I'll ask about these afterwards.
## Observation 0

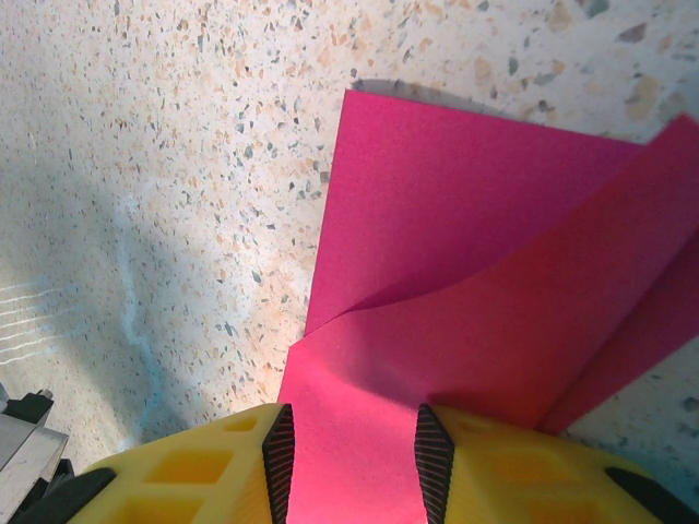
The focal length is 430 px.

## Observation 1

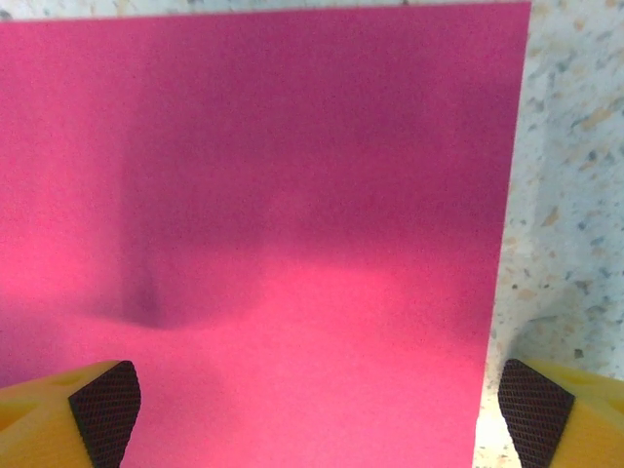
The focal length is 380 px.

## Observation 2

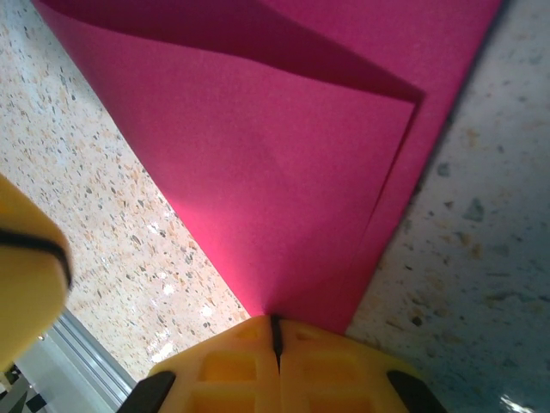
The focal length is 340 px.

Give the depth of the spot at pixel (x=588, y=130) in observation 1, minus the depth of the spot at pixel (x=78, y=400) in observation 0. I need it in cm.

-20

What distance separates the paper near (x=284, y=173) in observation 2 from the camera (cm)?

7

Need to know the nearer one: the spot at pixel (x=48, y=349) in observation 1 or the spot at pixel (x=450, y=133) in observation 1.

spot at pixel (x=450, y=133) in observation 1

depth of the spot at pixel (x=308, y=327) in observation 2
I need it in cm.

8

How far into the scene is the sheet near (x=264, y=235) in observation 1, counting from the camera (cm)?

10

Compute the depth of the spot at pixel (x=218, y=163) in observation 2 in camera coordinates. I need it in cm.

8

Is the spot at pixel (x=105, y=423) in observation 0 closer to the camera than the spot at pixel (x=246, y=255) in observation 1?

no

